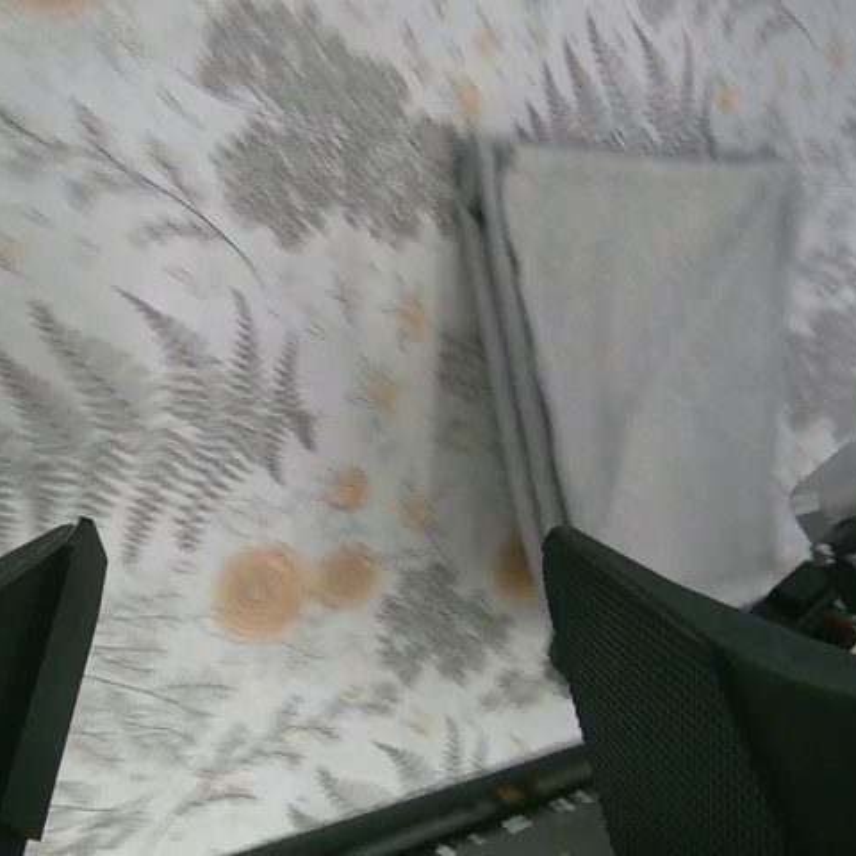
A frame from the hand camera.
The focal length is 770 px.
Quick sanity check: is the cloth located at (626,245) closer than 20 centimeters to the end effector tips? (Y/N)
N
